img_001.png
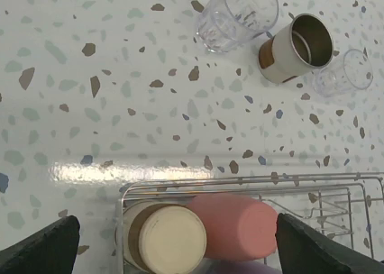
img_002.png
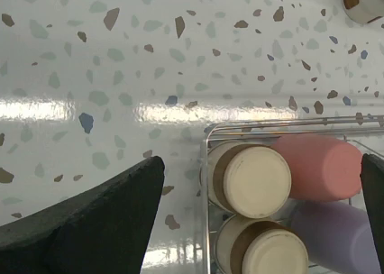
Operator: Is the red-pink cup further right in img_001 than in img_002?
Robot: No
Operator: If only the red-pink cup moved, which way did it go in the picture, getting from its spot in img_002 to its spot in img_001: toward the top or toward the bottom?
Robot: Toward the bottom
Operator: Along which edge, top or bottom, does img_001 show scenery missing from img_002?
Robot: Top
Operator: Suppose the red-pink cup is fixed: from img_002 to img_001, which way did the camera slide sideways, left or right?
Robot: Right
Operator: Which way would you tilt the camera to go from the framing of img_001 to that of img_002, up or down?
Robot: Down
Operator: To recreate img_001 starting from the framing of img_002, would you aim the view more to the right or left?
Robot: Right
